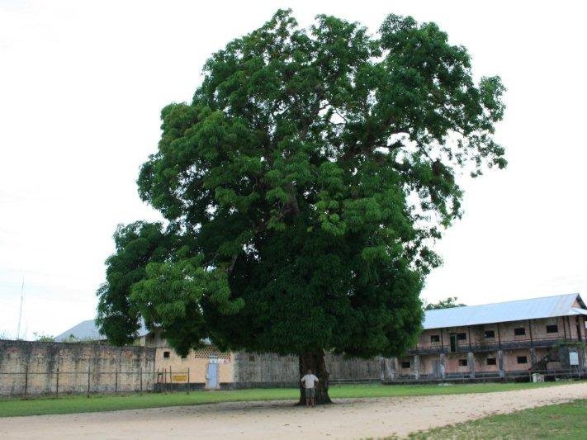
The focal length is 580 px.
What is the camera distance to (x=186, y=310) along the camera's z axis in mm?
17436

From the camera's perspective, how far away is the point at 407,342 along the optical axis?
20212 millimetres

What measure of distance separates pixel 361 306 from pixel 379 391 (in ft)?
47.7

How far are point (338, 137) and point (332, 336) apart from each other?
770 cm

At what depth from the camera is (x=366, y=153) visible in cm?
2099

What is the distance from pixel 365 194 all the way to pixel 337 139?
14.9 ft

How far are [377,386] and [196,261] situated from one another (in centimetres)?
2910

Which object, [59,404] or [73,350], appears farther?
[73,350]

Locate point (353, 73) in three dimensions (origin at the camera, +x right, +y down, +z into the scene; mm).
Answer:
(2187, -5332, 20839)

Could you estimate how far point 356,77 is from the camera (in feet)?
65.5

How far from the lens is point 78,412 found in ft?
63.7

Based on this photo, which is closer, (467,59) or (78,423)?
(78,423)

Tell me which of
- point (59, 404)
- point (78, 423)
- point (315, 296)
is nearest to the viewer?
point (78, 423)

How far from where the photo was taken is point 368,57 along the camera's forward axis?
21094mm

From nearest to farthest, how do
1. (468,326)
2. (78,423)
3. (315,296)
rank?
(78,423) → (315,296) → (468,326)

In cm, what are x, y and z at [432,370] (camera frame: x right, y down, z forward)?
(1194, 1293, 4932)

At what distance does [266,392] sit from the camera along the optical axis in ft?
116

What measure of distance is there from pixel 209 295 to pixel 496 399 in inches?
426

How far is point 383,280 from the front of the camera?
19.9m

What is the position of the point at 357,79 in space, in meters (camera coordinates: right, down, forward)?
(2.20, -4.80, 19.64)

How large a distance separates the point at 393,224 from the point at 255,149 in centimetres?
527

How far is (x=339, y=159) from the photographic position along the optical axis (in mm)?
21051

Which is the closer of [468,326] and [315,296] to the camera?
[315,296]
